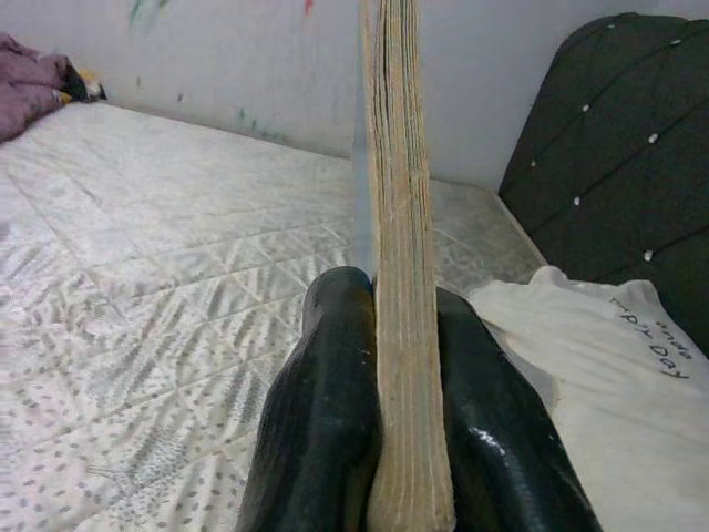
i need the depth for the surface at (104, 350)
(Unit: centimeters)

That's 57.4 centimeters.

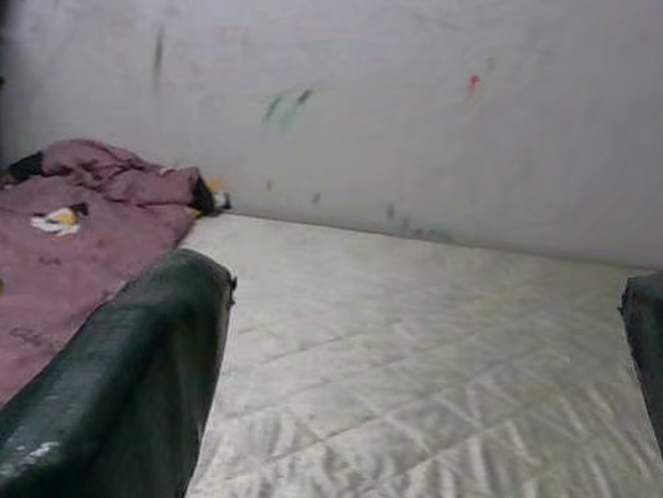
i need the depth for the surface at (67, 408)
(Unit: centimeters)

That's 6.2 centimeters.

